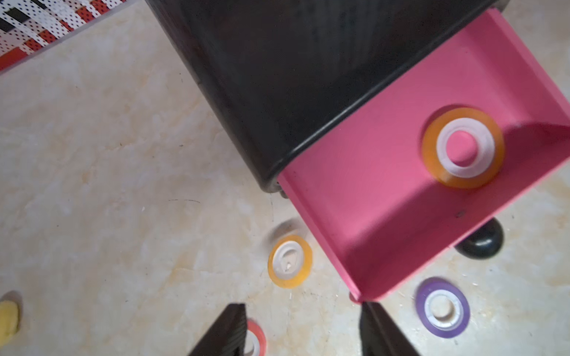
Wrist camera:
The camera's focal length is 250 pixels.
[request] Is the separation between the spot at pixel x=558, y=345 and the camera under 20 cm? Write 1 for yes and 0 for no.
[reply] 0
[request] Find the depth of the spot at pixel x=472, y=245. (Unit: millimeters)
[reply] That's 153 mm.
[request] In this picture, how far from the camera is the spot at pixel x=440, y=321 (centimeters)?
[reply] 26.8 cm, roughly.
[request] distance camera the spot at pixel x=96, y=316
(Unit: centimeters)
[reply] I'd say 35.5 cm.
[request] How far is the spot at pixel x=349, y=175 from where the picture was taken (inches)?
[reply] About 7.2 in from the camera.
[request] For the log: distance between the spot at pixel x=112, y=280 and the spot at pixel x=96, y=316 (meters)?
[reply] My estimate is 0.048 m.
